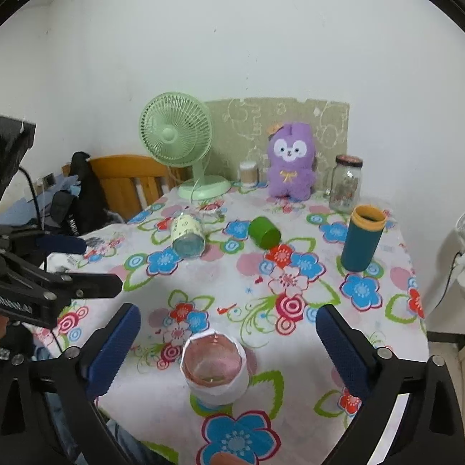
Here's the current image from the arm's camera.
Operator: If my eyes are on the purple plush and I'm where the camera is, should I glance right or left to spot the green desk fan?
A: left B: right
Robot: A: left
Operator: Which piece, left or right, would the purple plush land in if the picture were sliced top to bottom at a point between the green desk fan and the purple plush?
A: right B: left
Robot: A: right
